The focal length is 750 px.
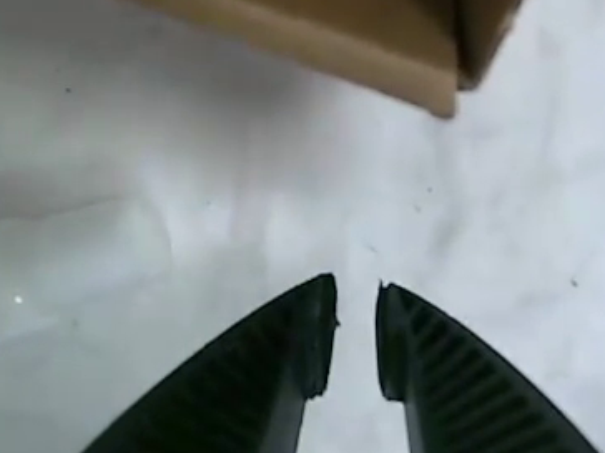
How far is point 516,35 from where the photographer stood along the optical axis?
0.436 ft

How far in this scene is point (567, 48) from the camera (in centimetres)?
13.2

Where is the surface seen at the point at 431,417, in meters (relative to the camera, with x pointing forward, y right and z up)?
(0.104, 0.018, -0.027)

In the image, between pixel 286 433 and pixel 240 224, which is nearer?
pixel 286 433

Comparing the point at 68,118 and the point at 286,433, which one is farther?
the point at 68,118

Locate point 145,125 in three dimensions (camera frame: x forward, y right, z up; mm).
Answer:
(151, -30, 20)

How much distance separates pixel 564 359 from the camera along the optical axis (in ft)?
0.520

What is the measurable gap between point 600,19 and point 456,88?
6.9cm

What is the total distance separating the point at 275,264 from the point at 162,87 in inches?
1.67

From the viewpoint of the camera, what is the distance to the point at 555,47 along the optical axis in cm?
13.2

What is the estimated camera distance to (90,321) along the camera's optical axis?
0.173m

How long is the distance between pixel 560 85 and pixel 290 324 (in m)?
0.066

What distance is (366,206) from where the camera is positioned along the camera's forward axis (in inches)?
5.94

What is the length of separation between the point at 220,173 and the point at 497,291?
62 millimetres

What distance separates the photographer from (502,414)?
102 millimetres

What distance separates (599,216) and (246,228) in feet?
0.235

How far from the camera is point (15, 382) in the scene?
183 mm

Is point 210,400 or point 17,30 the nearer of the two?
point 210,400

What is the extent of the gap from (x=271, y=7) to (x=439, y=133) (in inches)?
2.89

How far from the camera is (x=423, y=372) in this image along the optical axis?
0.375 ft

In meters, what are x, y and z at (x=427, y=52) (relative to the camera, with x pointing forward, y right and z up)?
(0.079, 0.013, 0.019)
